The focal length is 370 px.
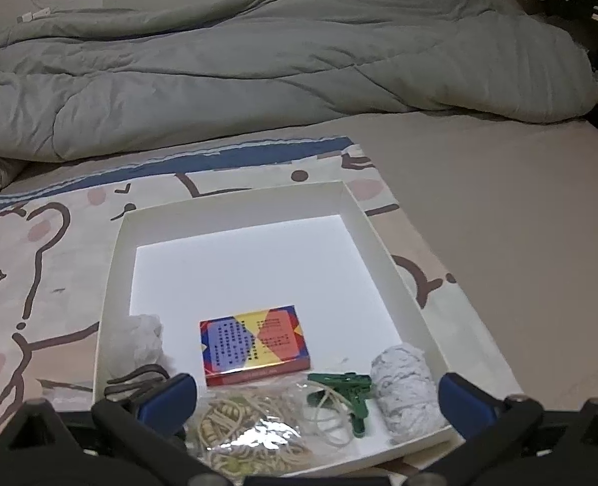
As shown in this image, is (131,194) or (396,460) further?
(131,194)

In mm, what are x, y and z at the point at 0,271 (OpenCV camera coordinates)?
(-427, 25, 408)

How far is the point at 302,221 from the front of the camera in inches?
18.58

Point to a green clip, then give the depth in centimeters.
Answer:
(347, 395), 27.3 centimeters

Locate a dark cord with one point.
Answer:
[136, 379]

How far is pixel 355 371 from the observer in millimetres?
311

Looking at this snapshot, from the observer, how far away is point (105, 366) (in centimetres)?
27.1

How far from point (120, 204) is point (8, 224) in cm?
21.4

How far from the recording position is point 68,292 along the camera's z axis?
0.382m

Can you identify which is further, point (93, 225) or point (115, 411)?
point (93, 225)

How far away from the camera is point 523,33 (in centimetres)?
80.7

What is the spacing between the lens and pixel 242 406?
0.851ft

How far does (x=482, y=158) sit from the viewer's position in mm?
644

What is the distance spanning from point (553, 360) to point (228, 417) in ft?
1.087

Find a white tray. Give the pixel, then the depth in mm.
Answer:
(232,206), 448 mm

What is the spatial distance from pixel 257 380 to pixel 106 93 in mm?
648

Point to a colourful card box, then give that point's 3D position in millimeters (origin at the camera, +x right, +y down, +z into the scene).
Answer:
(254, 345), at (-39, 87, 310)

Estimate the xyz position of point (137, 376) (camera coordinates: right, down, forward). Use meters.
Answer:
(-0.128, 0.101, 0.260)

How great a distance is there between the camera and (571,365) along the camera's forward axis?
0.311 meters

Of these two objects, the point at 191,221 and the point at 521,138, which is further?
the point at 521,138

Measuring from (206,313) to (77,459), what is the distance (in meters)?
0.317
